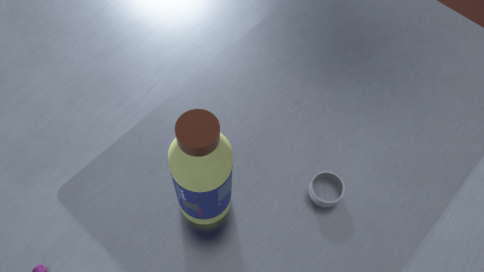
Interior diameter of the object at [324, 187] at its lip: 1.1in
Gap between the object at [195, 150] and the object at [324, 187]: 2.9in
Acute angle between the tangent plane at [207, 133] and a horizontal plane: 0 degrees
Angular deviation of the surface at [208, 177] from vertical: 23 degrees
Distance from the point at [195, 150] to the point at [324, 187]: 6.8in
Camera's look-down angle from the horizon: 62 degrees
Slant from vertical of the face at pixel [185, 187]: 0 degrees
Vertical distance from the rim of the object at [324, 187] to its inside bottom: 0.5in
